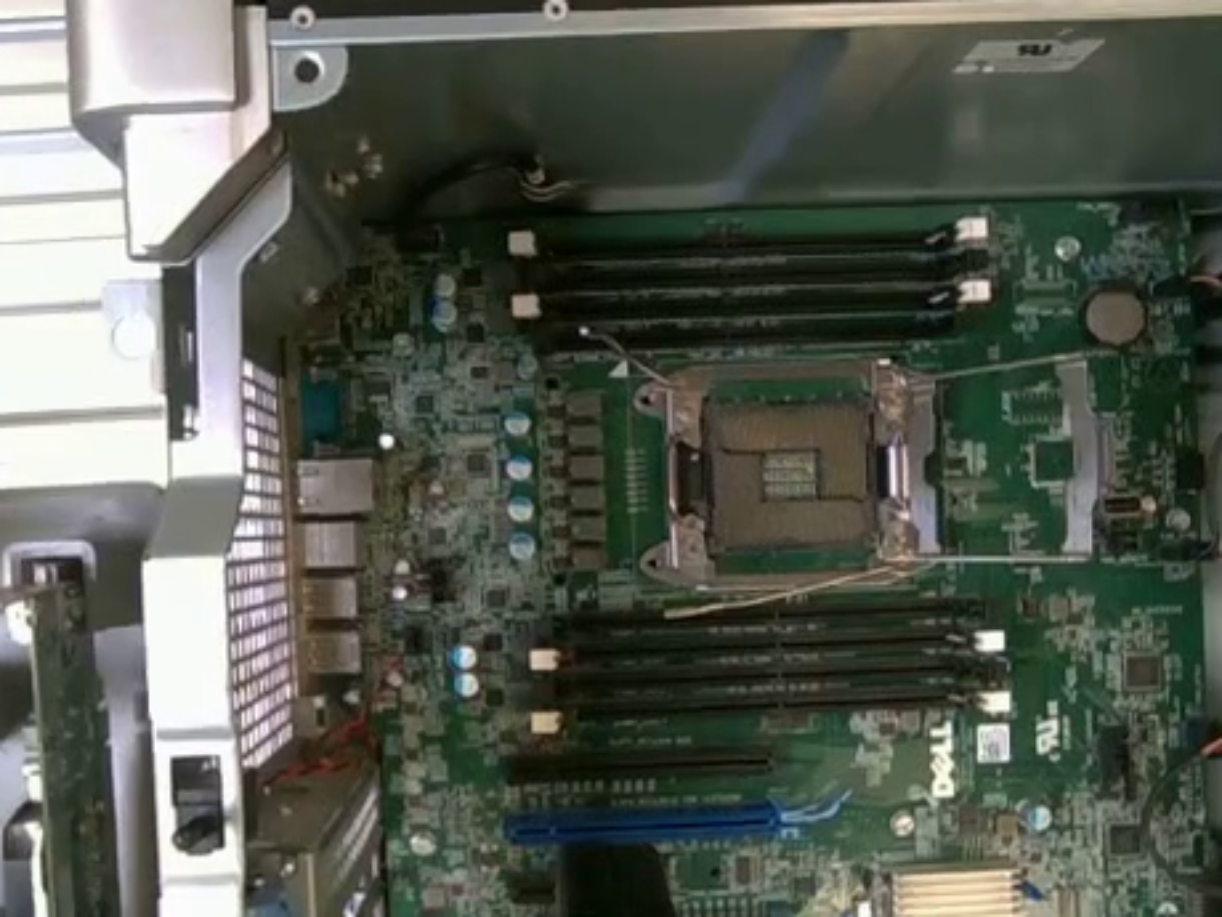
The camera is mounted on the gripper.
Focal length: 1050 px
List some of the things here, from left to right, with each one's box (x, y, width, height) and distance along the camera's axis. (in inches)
black cable: [391, 152, 185, 74]; 12.7 in
black memory slot: [502, 747, 274, 37]; 13.9 in
blue expansion slot: [505, 792, 345, 53]; 13.8 in
black memory slot: [526, 303, 433, 51]; 13.9 in
black memory slot: [539, 276, 420, 43]; 13.9 in
black memory slot: [553, 659, 446, 51]; 13.8 in
black memory slot: [561, 595, 425, 40]; 14.0 in
black memory slot: [563, 678, 409, 42]; 13.9 in
black memory slot: [563, 627, 404, 37]; 14.0 in

